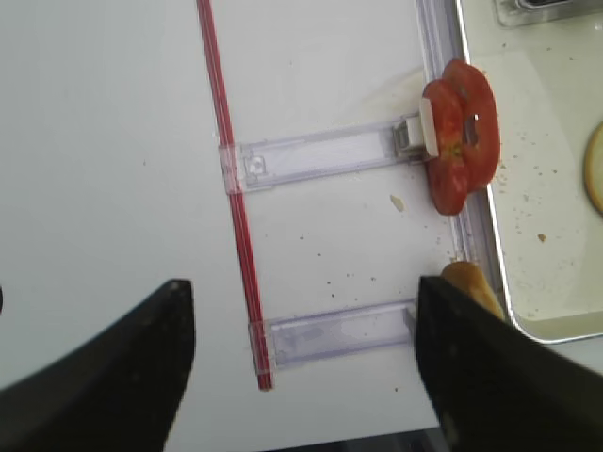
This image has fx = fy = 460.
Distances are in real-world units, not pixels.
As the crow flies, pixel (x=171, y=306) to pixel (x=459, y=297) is 6 cm.
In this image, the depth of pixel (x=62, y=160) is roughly 36 cm.
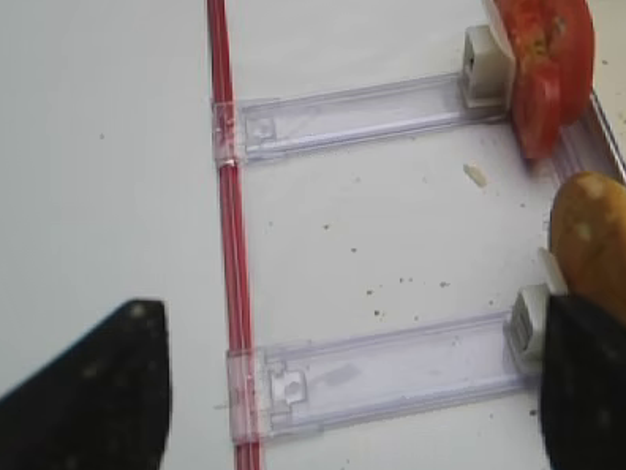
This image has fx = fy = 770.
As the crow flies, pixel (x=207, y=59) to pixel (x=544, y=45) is 19 cm.
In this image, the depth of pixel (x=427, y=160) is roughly 39 cm.
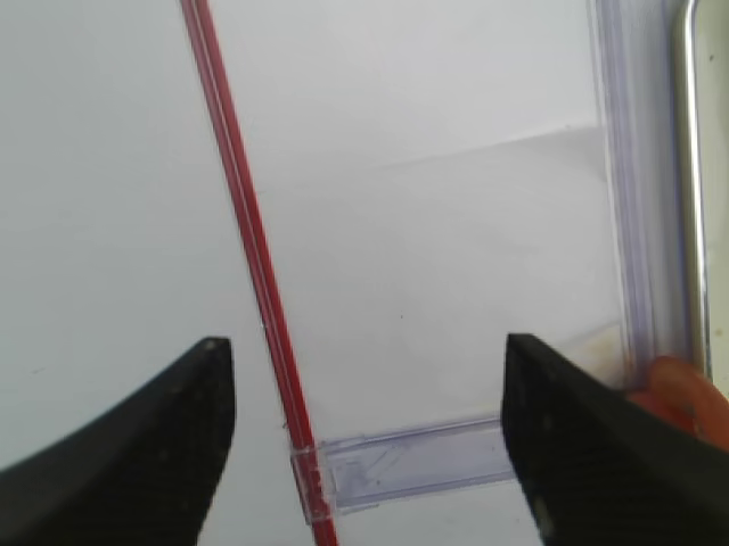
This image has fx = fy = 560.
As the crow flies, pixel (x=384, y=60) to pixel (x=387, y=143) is 3 cm.
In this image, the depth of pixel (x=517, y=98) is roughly 23 cm.
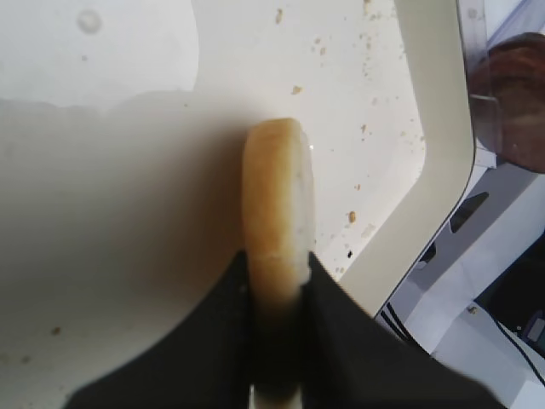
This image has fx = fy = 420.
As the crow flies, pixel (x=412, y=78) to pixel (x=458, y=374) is 18 cm.
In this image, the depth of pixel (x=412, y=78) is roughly 21 cm.
